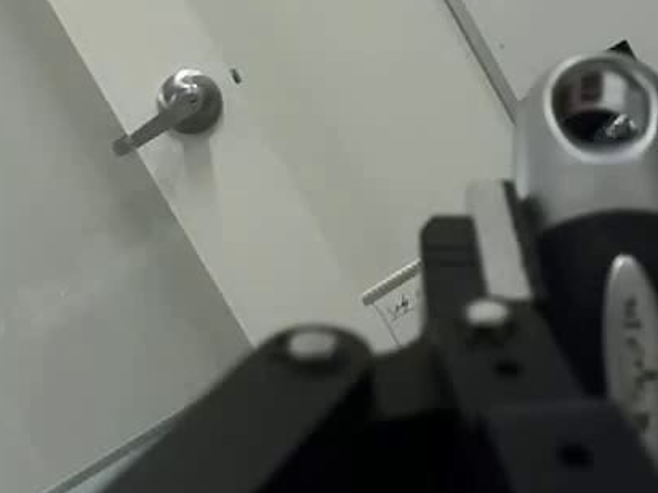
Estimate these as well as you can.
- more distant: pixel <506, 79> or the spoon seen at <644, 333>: pixel <506, 79>
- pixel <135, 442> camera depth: 1.78 meters
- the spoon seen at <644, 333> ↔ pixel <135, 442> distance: 1.69 meters
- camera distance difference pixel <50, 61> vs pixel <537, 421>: 1.55 meters
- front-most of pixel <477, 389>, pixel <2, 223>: pixel <477, 389>
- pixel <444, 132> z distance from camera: 1.72 meters
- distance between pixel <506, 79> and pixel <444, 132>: 0.13 meters
